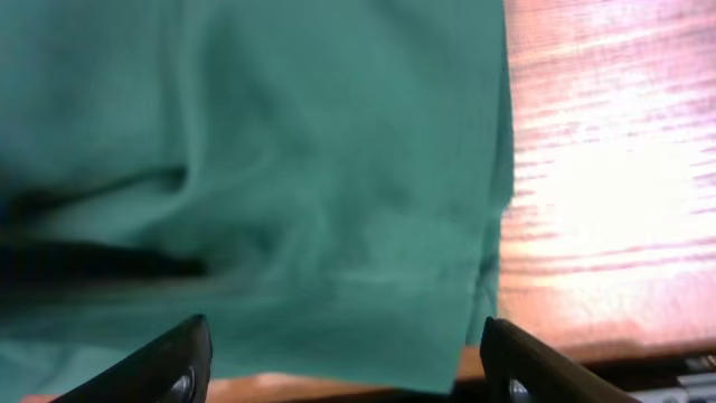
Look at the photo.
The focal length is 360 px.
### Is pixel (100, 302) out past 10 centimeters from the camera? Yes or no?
yes

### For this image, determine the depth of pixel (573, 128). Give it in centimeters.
17.6 centimeters

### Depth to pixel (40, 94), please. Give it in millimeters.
165 millimeters

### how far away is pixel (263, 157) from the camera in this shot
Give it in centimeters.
18.1 centimeters

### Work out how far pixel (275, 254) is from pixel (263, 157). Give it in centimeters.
6.0 centimeters

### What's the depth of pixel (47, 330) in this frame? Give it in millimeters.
230 millimeters

